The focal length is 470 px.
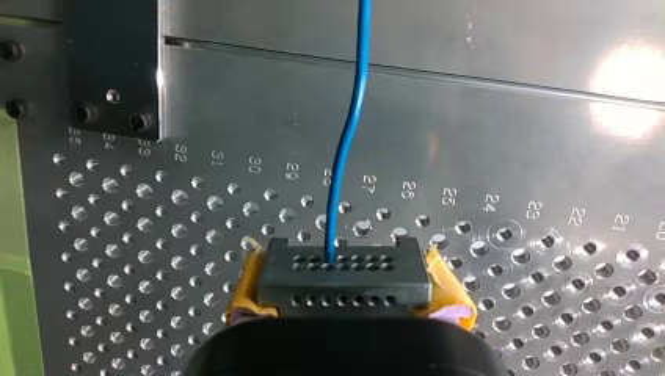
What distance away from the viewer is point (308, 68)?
0.731 feet

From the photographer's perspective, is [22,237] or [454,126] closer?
[454,126]

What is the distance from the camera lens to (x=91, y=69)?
0.24 m

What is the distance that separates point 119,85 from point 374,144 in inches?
5.11

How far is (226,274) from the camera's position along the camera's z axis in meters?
0.27

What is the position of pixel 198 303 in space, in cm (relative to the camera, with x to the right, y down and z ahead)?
(-8.0, 6.0, 27.7)

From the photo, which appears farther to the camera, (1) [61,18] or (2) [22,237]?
(2) [22,237]

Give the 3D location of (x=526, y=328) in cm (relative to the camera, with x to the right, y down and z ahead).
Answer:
(10.0, 6.7, 24.9)

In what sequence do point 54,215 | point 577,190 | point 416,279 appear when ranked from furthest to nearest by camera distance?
point 54,215 → point 577,190 → point 416,279

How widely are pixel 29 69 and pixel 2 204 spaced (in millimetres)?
84

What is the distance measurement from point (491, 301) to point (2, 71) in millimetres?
284

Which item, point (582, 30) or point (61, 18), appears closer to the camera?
point (582, 30)

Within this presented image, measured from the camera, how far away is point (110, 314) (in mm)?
290

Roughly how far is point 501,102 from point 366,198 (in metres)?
0.08

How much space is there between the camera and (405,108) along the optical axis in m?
0.22

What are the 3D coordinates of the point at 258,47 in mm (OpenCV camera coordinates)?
(-36, -73, 223)

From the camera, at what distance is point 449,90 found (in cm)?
21.6

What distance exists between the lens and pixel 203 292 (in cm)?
27.3

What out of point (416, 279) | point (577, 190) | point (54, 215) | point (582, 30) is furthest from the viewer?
point (54, 215)

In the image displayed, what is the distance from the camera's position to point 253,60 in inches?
8.88

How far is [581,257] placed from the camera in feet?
0.76

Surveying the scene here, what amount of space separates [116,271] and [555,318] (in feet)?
0.80

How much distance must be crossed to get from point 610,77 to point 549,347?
138 mm
